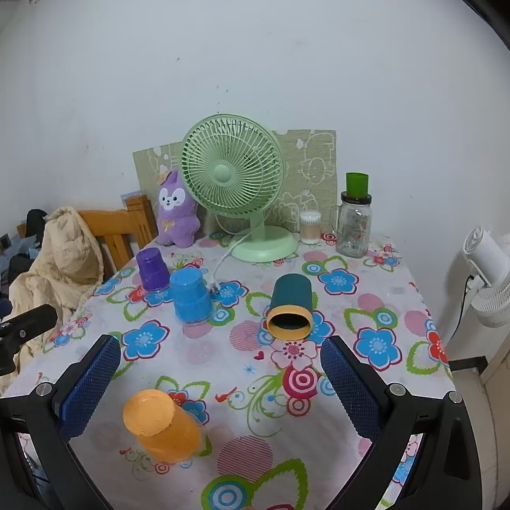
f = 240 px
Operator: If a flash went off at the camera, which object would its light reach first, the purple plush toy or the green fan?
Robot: The green fan
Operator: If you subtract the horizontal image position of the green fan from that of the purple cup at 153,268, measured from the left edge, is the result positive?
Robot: No
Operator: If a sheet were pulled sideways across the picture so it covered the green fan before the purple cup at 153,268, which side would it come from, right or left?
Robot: Right
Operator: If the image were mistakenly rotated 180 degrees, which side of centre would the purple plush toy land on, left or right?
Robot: Right
